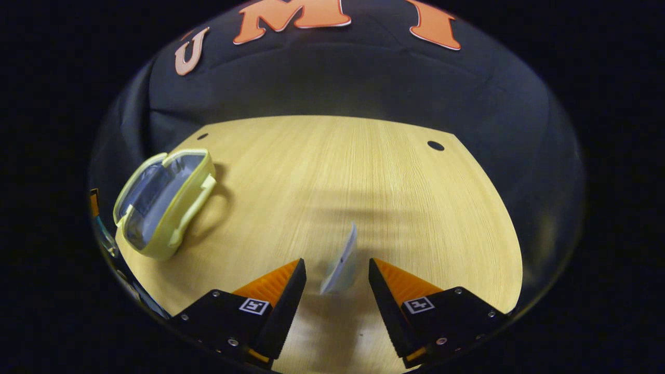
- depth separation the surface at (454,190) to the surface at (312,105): 21.0cm
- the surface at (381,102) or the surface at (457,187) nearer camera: the surface at (457,187)
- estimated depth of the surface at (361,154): 37.2cm
